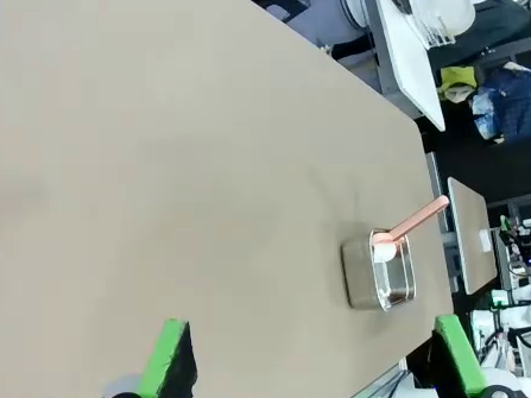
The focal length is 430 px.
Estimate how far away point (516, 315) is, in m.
1.949
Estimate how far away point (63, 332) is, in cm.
27.1
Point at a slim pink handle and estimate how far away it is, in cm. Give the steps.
Position in the image: (438, 204)
Opposite edges: (390, 237), (448, 198)
Apparent size = sqrt((448 - 390)^2 + (237 - 198)^2) = 70 px
True size: about 11.3 cm
Distance = focal length * true size / apparent size = 430 * 11.3 / 70 = 69.4 cm
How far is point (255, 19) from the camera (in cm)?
59.0
